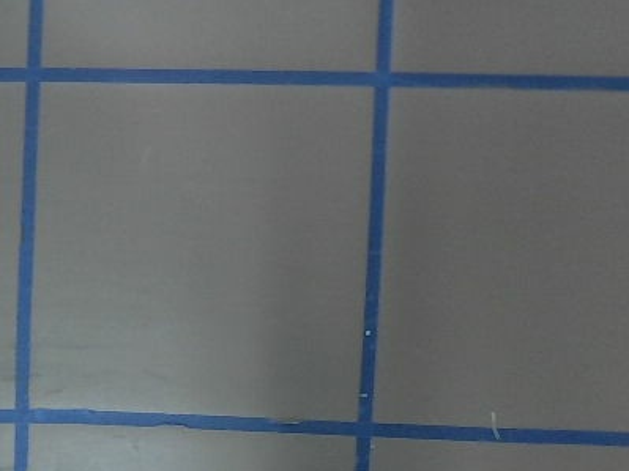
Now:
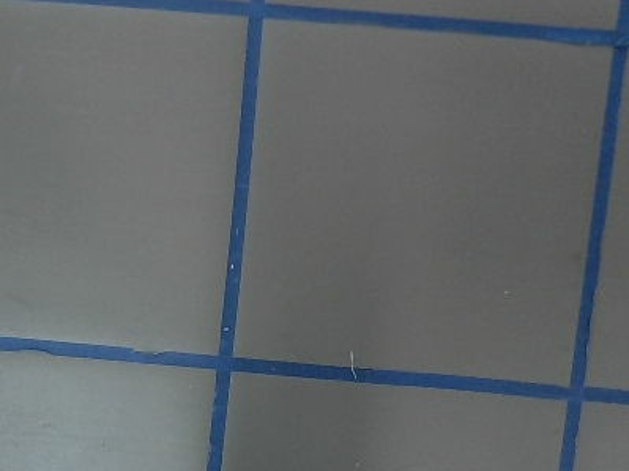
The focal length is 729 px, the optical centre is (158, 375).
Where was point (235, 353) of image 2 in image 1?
[374, 419]
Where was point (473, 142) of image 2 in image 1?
[606, 198]
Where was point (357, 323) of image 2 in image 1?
[496, 384]
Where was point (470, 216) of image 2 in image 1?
[606, 272]
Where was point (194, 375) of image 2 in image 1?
[333, 442]
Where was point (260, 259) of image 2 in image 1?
[396, 324]
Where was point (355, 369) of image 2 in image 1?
[497, 429]
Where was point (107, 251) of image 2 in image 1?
[242, 323]
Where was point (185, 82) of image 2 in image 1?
[312, 154]
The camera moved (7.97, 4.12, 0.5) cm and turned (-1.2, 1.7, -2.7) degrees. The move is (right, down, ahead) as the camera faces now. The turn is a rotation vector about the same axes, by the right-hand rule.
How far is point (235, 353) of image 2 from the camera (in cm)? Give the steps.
Same point in image 1: (374, 419)
Lens distortion: small
With the camera's turn undone = (374, 419) rotated by (1.2, -1.7, 2.7) degrees = (349, 413)
Disparity in x = 349 - 235 = 114 px
Pixels from centre = 349 - 158 = 191 px
Depth = (focal length * move right - pixels from centre * move ahead) / disparity = (729 * 7.97 - 191 * 0.5) / 114 = (5810.13 - 95.5) / 114 = 5714.63 / 114 = 50.1 cm
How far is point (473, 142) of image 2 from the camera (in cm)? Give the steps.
Same point in image 1: (606, 198)
Lens distortion: small
With the camera's turn undone = (606, 198) rotated by (1.2, -1.7, 2.7) degrees = (587, 206)
Disparity in x = 587 - 473 = 114 px
Pixels from centre = 587 - 158 = 429 px
Depth = (focal length * move right - pixels from centre * move ahead) / disparity = (729 * 7.97 - 429 * 0.5) / 114 = (5810.13 - 214.5) / 114 = 5595.63 / 114 = 49.1 cm
